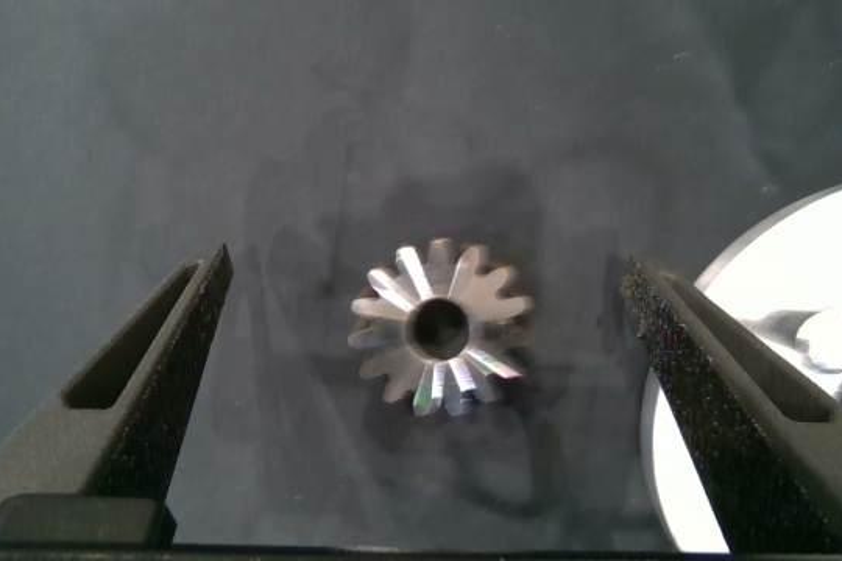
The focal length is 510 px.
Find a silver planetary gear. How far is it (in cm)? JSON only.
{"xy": [435, 329], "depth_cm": 12.3}
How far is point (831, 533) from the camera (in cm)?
6.3
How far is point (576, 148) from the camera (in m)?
0.14
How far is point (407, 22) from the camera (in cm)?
13.5
